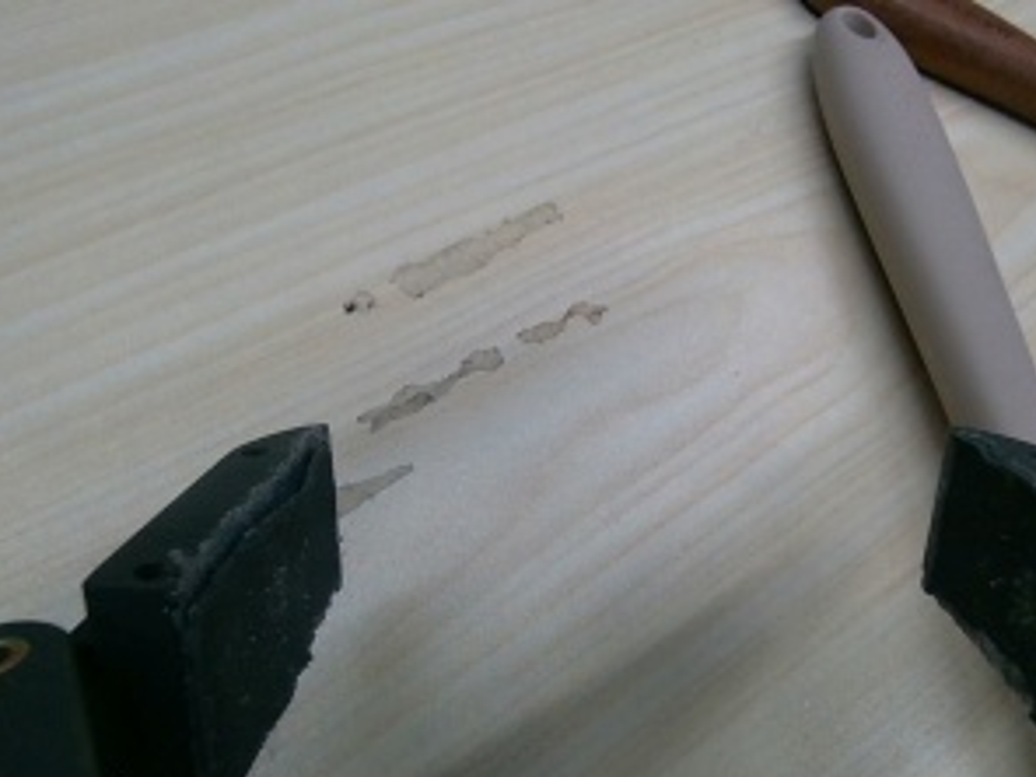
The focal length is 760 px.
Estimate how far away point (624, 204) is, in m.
0.165
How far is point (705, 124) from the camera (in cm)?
17.9
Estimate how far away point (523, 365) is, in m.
0.145
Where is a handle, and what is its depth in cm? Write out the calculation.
Location: (894, 152)
Edges: (879, 258), (979, 217)
Size in pixels = √((979 - 879)² + (258 - 217)²) = 108 px
Real size ≈ 2.1 cm
Distance from the camera = focal length · real size / size in pixels = 760 · 2.1 / 108 = 14.8 cm
